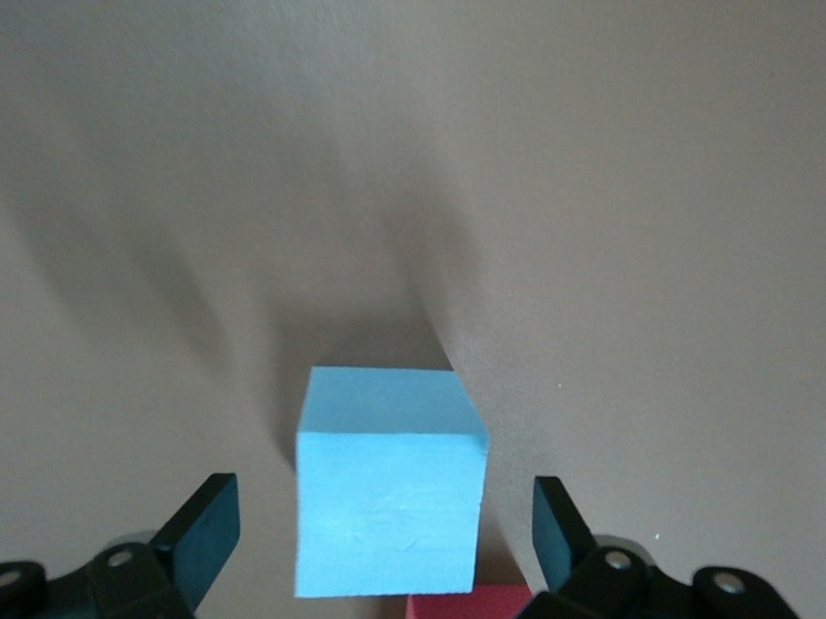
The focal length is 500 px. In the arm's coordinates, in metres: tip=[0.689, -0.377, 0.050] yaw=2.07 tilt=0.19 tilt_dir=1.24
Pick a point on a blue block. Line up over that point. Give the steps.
Blue block: pixel (391, 445)
Where the gripper would land: (385, 504)
Gap right in the picture ≈ 0.003 m
Gap up in the picture ≈ 0.025 m
Picture right, in the arm's axes = (cos(yaw), sin(yaw)) = (cos(2.07), sin(2.07)) = (-0.479, 0.878)
Picture up, in the arm's axes = (-sin(yaw), cos(yaw)) = (-0.878, -0.479)
Move = gap right * picture right + gap up * picture up = 0.003 * (-0.479, 0.878) + 0.025 * (-0.878, -0.479) = (-0.023, -0.009) m
Target = tip + move = (0.689, -0.377) + (-0.023, -0.009) = (0.666, -0.386) m
Length of the move = sqrt((-0.023)^2 + (-0.009)^2) = 0.025 m
Lined up already (within 0.02 m)? 0.025 >= 0.02, so no
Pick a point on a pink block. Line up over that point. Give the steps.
Pink block: pixel (488, 600)
Where the gripper would land: (385, 504)
Gap right in the picture ≈ 0.050 m
Gap up in the picture ≈ -0.089 m
Picture right, in the arm's axes = (cos(yaw), sin(yaw)) = (cos(2.07), sin(2.07)) = (-0.479, 0.878)
Picture up, in the arm's axes = (-sin(yaw), cos(yaw)) = (-0.878, -0.479)
Move = gap right * picture right + gap up * picture up = 0.050 * (-0.479, 0.878) + (-0.089) * (-0.878, -0.479) = (0.054, 0.087) m
Target = tip + move = (0.689, -0.377) + (0.054, 0.087) = (0.743, -0.290) m
Length of the move = sqrt(0.054^2 + 0.087^2) = 0.102 m
Lined up already (within 0.02 m)? 0.102 >= 0.02, so no
